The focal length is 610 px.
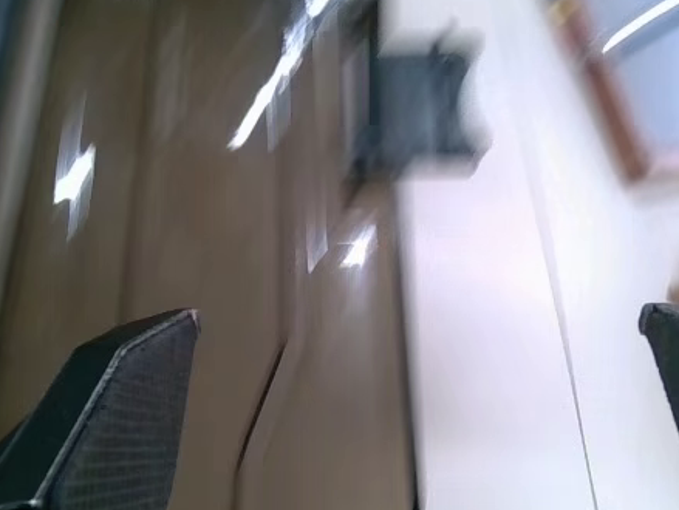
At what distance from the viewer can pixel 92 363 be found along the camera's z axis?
7.1 cm

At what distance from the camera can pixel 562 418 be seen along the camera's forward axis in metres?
0.274

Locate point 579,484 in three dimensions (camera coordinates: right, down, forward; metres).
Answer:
(0.106, 0.101, 0.263)

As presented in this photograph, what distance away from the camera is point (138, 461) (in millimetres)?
73

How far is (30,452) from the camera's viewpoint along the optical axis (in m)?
0.059

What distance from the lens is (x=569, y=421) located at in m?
0.277

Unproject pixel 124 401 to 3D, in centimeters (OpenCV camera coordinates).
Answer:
(-2.5, 1.7, 7.0)

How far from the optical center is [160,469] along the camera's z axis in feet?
0.262

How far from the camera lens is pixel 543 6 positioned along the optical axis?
0.448 metres

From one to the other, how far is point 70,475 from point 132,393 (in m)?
0.015

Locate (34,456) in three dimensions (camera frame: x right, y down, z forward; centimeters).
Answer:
(-3.0, 2.0, 5.9)

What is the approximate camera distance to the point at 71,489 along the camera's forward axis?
0.058 meters

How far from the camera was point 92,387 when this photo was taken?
6.7 centimetres

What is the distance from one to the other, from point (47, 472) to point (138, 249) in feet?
0.296
